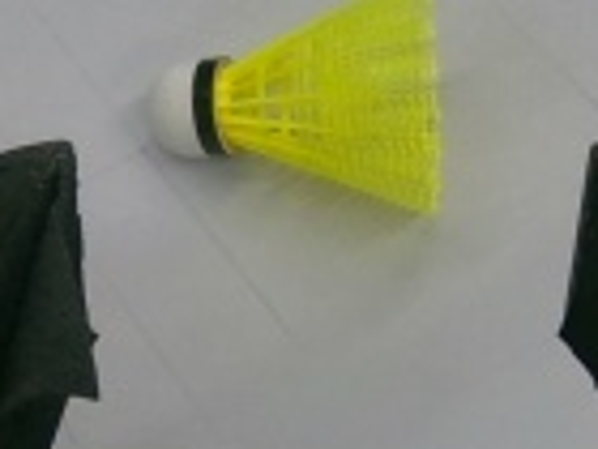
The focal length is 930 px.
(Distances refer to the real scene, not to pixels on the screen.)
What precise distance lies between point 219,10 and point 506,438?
0.507 ft

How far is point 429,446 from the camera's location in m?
0.235

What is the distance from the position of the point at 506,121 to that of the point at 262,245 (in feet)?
0.278

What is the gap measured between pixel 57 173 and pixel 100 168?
0.165m

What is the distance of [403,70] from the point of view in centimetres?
22.1

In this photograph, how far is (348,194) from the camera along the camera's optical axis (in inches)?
10.49

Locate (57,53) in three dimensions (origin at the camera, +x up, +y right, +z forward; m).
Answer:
(0.051, -0.073, 0.281)

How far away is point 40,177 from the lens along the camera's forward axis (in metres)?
0.100

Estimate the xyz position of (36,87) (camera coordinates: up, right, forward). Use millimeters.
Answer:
(40, -78, 275)

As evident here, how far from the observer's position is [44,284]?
9.3cm

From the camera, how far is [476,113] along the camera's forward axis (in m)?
0.282

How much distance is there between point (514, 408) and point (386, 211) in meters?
0.065

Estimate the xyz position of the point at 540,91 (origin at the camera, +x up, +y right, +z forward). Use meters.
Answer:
(0.040, 0.074, 0.288)

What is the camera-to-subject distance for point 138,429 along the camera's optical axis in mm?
231

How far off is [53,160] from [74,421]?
141 millimetres

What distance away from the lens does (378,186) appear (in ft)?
0.790

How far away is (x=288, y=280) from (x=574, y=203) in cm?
8.7

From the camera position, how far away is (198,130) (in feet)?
0.812
